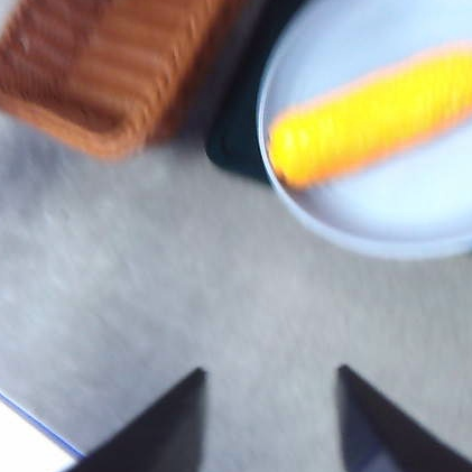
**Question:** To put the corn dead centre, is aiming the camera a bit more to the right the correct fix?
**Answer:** Yes.

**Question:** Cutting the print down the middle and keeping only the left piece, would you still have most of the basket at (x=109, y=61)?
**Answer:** Yes.

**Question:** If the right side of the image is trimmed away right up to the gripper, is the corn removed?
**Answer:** Yes.

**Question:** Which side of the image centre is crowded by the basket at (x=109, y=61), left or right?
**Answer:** Left.

